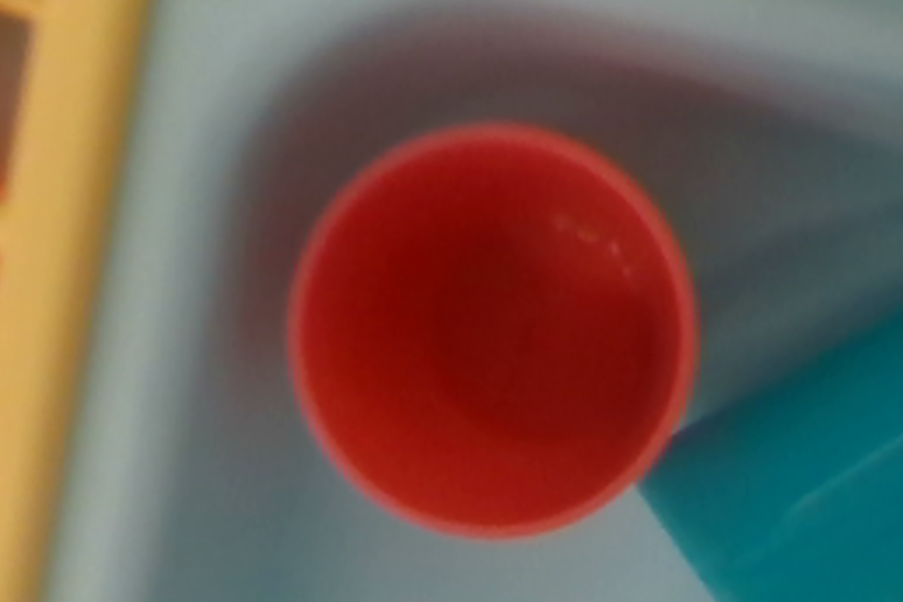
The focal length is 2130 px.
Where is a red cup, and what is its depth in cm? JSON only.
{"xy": [495, 330], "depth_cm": 26.8}
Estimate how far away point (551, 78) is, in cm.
24.0
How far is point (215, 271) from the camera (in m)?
0.21
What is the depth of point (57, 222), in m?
0.20
